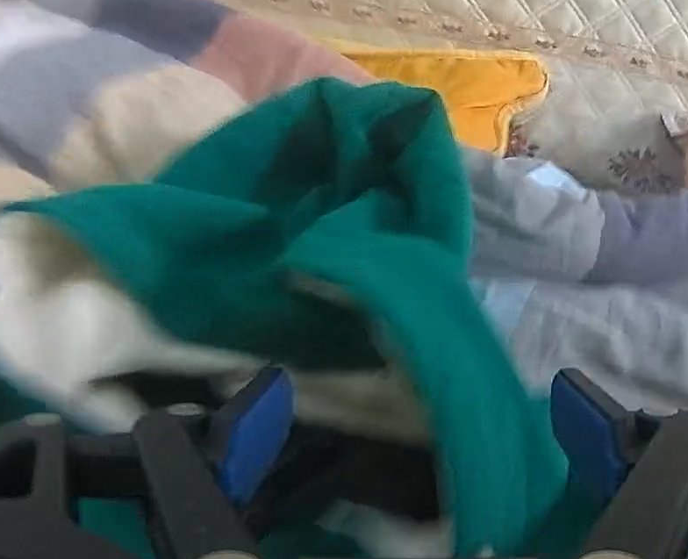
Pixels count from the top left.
Which is the more faraway one, the spot at pixel (536, 103) or the spot at pixel (655, 466)? Answer: The spot at pixel (536, 103)
Which is the more faraway one, the spot at pixel (267, 173) or the spot at pixel (141, 68)? Answer: The spot at pixel (141, 68)
Which is the more faraway one, the spot at pixel (526, 24) or the spot at pixel (188, 18)? Answer: The spot at pixel (526, 24)
How far does the camera sit from the spot at pixel (277, 39)? Answer: 53.2 centimetres
